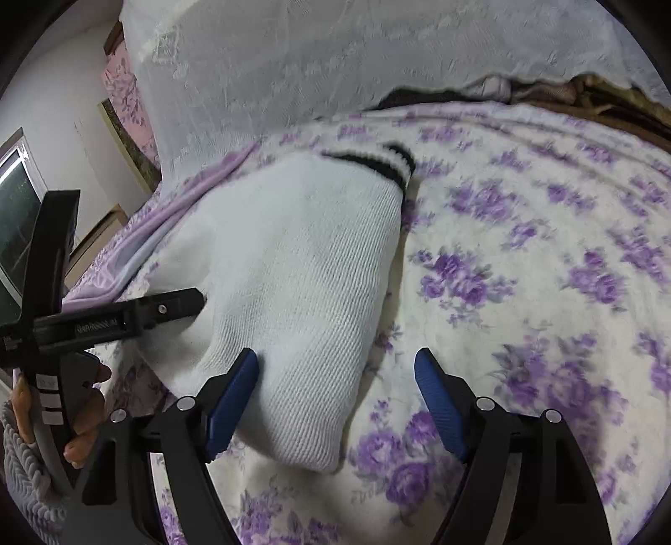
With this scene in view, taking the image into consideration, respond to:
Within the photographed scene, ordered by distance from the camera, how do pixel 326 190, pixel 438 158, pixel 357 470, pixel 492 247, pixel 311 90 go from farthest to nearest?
1. pixel 311 90
2. pixel 438 158
3. pixel 326 190
4. pixel 492 247
5. pixel 357 470

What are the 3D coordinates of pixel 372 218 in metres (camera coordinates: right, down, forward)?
(0.023, -0.044, 0.165)

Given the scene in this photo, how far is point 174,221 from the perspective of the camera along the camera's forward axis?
0.410m

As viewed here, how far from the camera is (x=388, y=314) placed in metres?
0.146

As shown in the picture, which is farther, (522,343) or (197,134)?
(197,134)

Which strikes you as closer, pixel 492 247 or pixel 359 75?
pixel 492 247

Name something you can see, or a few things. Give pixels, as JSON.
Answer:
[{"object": "white lace cloth", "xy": [294, 63]}]

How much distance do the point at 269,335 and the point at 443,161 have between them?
0.880 ft

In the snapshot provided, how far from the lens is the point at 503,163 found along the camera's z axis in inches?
8.63

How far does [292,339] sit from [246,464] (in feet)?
0.254

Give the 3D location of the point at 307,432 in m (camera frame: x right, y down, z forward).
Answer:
(-0.013, 0.061, 0.095)

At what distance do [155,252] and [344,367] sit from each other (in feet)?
1.358

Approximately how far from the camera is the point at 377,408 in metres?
0.111

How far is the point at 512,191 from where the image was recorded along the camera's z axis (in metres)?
0.185

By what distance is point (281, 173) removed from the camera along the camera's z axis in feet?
0.678

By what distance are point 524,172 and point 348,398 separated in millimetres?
272

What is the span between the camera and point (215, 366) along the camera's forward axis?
0.116 m

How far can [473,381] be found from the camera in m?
0.101
